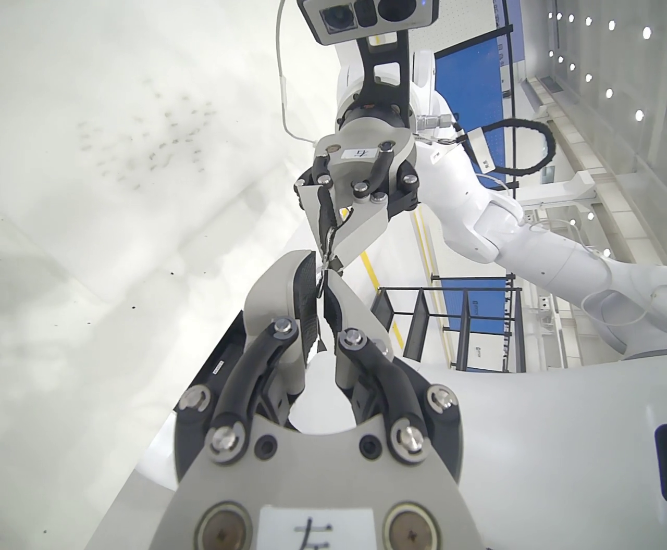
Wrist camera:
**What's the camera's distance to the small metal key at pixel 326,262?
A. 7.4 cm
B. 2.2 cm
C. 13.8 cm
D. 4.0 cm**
C

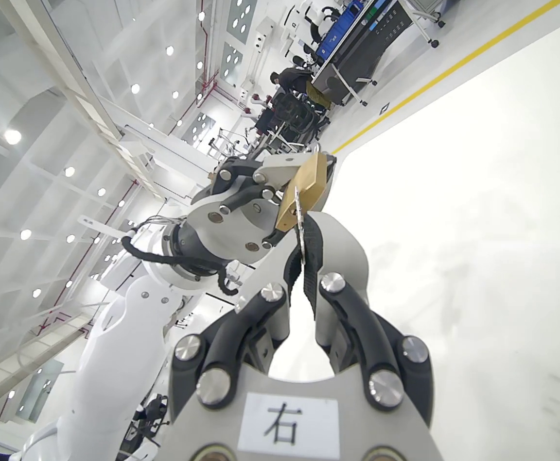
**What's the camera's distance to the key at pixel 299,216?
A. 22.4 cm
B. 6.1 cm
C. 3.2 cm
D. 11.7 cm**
D

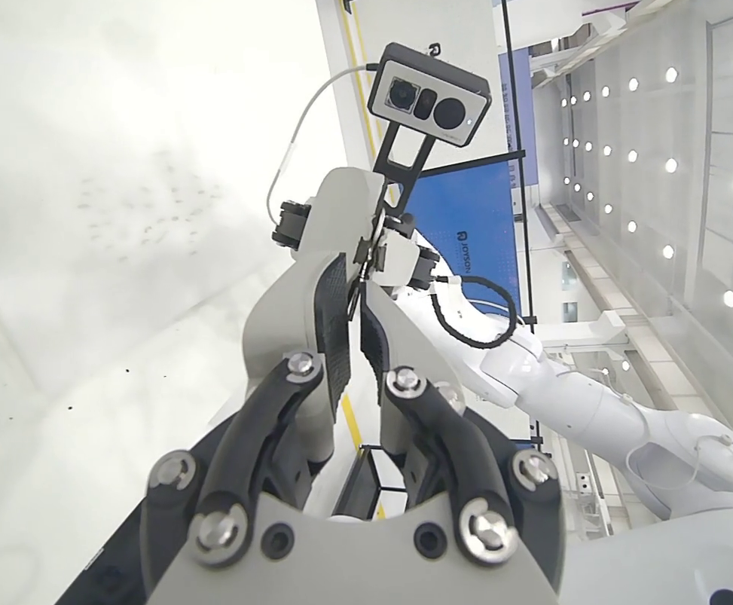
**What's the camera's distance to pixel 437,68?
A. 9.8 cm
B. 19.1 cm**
B

